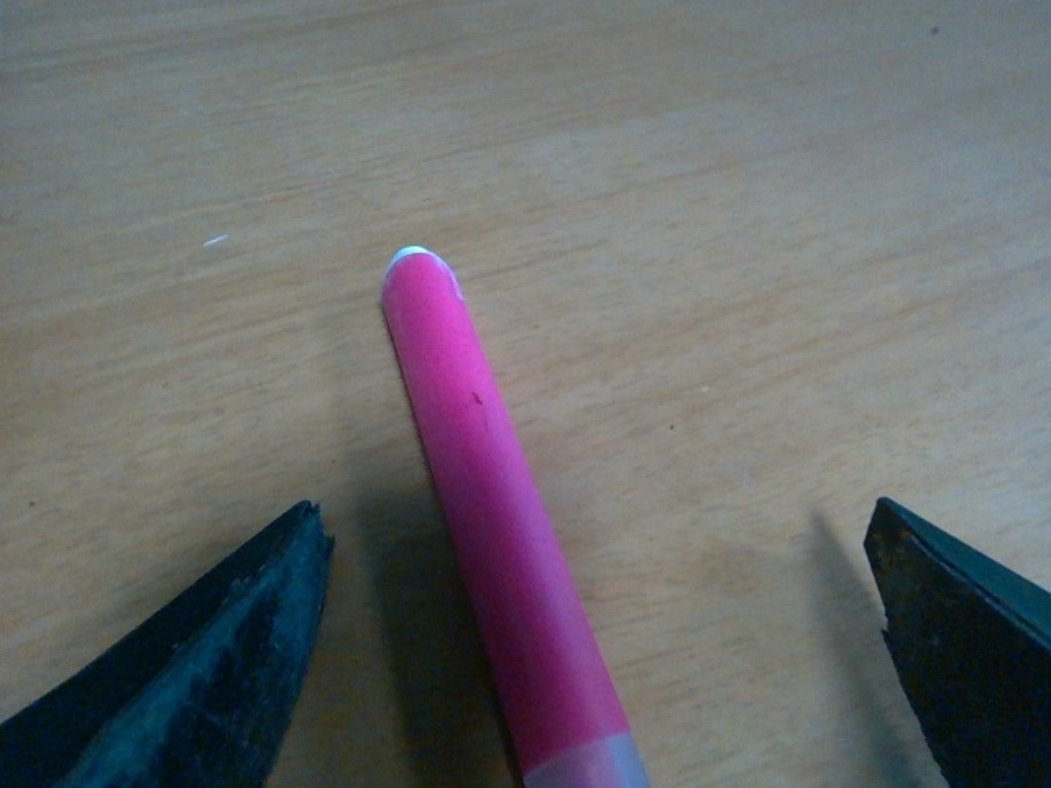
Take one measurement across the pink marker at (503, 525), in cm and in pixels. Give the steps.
Real size ~ 1.5 cm
Opposite edges: (455, 542), (546, 510)
Size in pixels = sqrt((546 - 455)**2 + (542 - 510)**2) = 96 px
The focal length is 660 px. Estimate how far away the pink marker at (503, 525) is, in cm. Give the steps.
Depth = focal length * real size / size in pixels = 660 * 1.5 / 96 = 10.3 cm
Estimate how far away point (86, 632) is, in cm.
9.8
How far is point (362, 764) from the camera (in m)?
0.09
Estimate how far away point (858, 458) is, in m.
0.12
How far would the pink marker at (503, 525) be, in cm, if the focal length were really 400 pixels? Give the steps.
Depth = focal length * real size / size in pixels = 400 * 1.5 / 96 = 6.2 cm
